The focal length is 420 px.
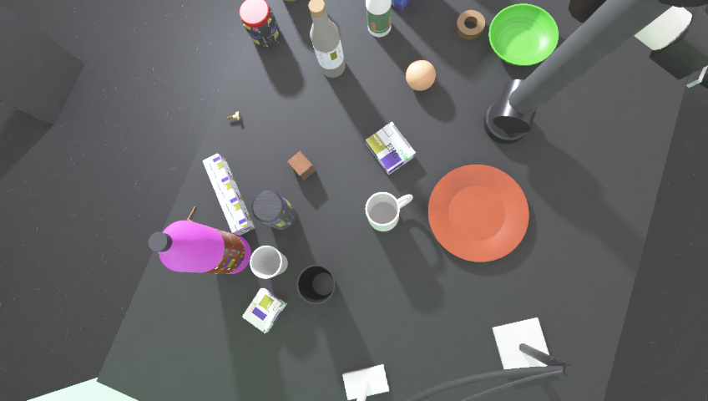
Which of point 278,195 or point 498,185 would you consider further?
point 498,185

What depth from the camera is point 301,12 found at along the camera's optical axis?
1.056 m

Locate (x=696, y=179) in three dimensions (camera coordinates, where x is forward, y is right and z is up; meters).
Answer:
(1.737, 1.403, 0.087)

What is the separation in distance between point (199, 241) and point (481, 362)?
0.603 m

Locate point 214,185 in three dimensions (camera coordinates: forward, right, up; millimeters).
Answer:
(941, -310, 34)

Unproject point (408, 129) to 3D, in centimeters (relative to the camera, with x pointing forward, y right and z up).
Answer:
(97.6, 12.6, 16.2)

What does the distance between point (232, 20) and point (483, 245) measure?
174.0 cm

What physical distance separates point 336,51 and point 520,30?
44.2 centimetres

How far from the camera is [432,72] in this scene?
3.078 ft

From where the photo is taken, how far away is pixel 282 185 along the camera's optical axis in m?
0.977

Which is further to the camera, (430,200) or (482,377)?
(430,200)

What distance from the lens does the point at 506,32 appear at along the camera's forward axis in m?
0.995

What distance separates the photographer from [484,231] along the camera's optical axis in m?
0.914

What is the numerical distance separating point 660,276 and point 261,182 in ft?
5.333

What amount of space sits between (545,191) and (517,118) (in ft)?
0.651

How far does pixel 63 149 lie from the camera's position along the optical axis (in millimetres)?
2010

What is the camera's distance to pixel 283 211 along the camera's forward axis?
84.7cm

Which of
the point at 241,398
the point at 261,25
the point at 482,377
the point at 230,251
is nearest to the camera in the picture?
the point at 482,377

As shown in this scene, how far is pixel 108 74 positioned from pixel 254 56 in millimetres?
1418

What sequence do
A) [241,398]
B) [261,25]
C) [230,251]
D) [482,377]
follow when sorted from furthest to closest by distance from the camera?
[261,25] > [241,398] > [230,251] > [482,377]

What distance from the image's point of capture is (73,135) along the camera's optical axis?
6.626 ft

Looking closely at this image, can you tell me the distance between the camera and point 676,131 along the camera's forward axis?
1779 millimetres

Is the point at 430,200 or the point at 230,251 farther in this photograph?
the point at 430,200
